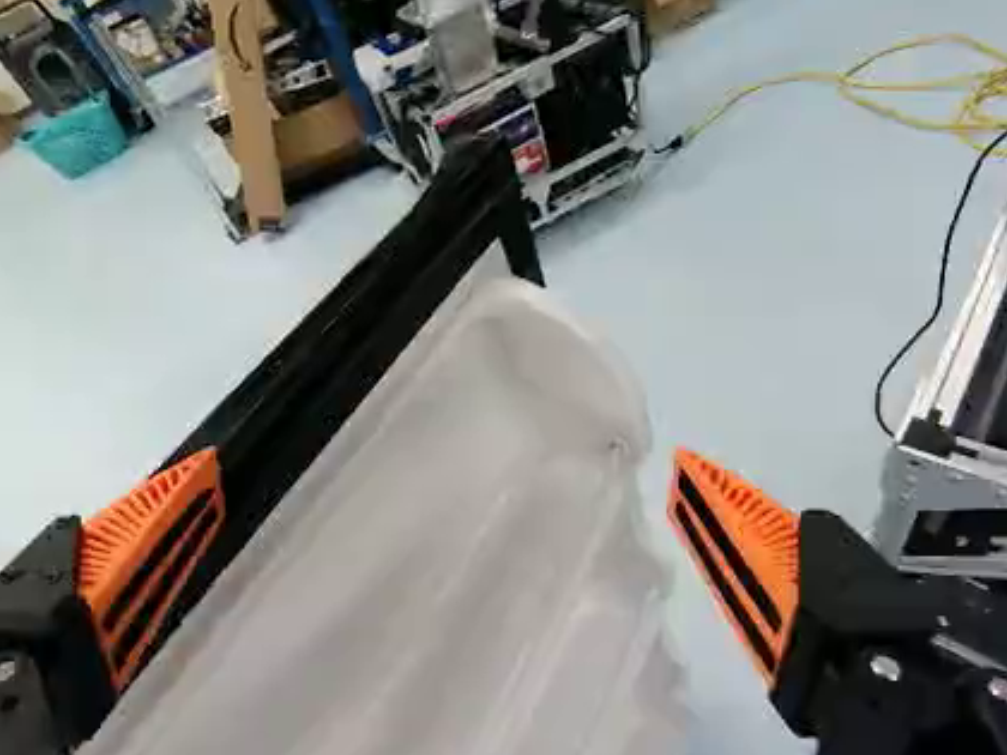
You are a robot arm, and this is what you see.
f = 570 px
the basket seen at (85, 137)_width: 48 cm
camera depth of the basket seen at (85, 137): 350 cm
